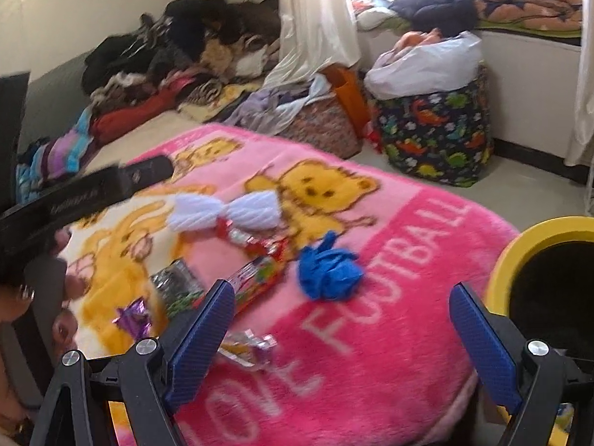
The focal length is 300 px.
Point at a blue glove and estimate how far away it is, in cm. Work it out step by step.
Pixel: (326, 269)
Opposite edges: (301, 289), (356, 254)
Size in pixels = sqrt((356 - 301)^2 + (289 - 254)^2) = 65 px
Actual size ≈ 6.3 cm
Distance = focal length * actual size / size in pixels = 300 * 6.3 / 65 = 29.1 cm
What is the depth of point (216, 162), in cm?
57.8
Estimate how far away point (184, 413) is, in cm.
17.3
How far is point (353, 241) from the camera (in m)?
0.332
